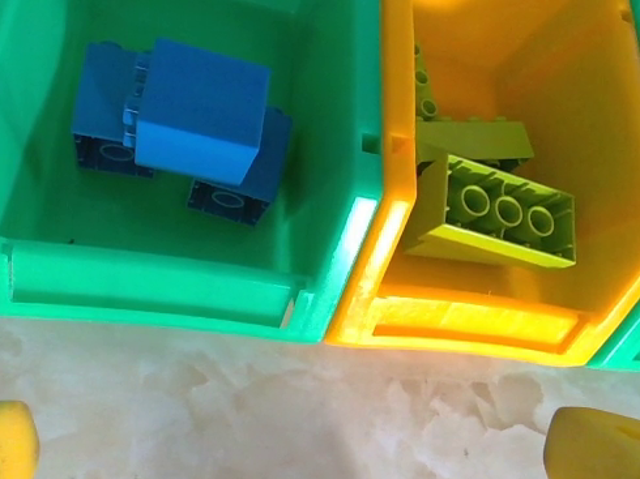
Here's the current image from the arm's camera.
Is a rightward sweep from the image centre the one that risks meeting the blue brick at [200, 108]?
no
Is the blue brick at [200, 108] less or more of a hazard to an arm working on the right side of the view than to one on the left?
less
